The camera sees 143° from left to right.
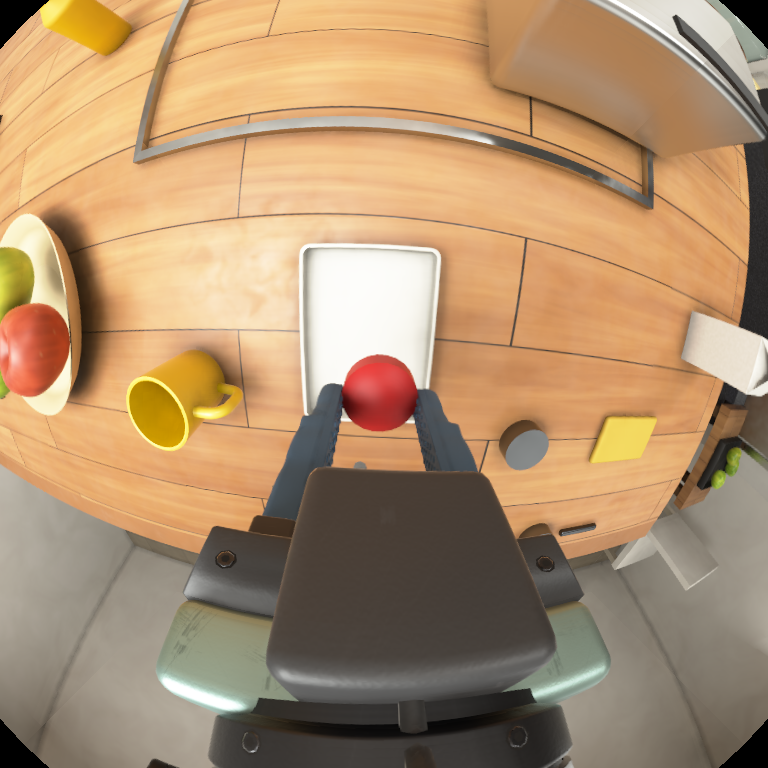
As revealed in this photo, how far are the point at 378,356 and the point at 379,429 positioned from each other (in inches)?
1.54

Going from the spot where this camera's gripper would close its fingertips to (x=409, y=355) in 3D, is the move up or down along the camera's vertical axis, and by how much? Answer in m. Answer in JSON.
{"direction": "up", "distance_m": 0.038}

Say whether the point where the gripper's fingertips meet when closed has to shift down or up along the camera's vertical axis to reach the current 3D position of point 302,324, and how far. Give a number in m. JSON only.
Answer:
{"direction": "up", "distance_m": 0.065}

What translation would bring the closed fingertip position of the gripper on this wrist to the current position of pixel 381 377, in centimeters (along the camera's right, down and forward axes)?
(0.2, -1.2, -1.9)

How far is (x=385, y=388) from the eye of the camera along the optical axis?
15.1 centimetres

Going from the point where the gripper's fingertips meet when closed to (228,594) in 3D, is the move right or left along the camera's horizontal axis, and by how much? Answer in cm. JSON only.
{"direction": "left", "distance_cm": 2.6}

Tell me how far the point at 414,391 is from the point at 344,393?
36 mm

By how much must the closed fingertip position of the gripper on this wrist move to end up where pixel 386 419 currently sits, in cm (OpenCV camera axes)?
(0.4, 0.9, -1.1)

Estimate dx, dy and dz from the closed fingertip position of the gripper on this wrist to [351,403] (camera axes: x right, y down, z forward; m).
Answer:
(-0.014, 0.001, -0.014)

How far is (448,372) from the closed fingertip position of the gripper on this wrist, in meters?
0.175

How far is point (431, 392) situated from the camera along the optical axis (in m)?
0.161

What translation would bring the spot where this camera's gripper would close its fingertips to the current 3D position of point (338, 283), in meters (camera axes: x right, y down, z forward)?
(-0.041, -0.106, 0.115)

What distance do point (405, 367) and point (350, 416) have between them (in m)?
0.039

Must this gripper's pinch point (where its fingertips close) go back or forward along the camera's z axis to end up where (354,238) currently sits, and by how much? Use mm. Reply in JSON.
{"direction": "forward", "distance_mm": 102}

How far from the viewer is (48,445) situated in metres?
0.364

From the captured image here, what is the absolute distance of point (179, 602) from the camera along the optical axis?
5.021 feet

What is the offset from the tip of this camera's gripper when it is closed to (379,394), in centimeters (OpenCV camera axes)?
(0.1, -0.4, -1.7)

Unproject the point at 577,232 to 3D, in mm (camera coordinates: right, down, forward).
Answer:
(215, -168, 265)

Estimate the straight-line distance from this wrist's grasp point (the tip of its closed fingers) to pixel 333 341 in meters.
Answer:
0.154

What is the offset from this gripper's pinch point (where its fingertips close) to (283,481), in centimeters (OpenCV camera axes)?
(-2.8, 2.1, -8.0)
